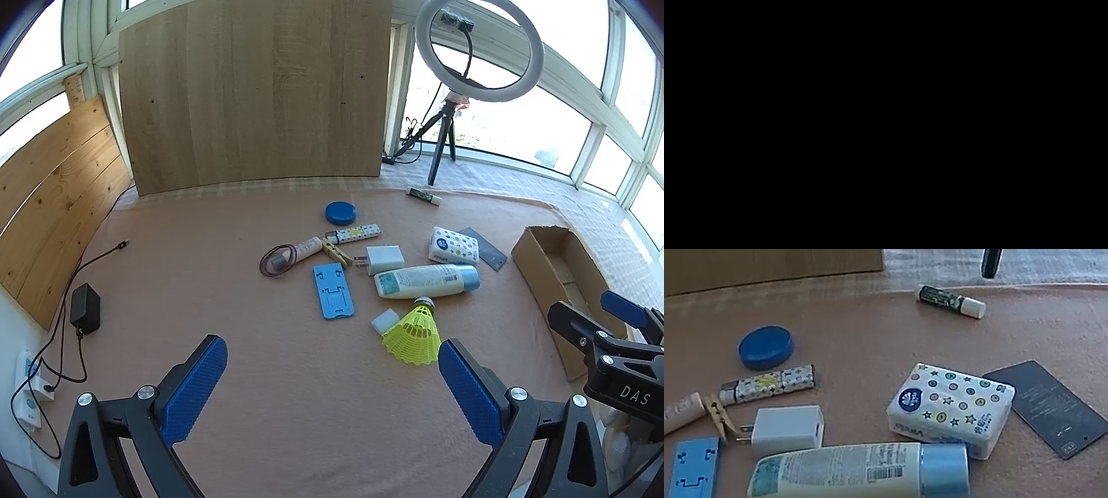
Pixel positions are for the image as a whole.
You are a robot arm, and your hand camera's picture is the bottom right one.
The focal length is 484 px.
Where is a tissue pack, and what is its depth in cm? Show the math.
Location: (952, 408)
Edge pixels: (897, 391), (1004, 426)
Apparent size = √((1004 - 897)² + (426 - 391)²) = 113 px
Real size ≈ 7.8 cm
Depth = focal length · real size / apparent size = 484 · 7.8 / 113 = 33.4 cm
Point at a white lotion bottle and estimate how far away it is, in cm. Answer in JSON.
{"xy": [859, 475], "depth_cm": 29.2}
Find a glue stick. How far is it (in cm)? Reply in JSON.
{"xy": [952, 301], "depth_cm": 43.7}
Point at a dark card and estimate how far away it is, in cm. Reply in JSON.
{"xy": [1058, 406], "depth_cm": 35.7}
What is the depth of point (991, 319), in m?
0.435
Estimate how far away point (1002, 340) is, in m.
0.415
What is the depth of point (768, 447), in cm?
32.4
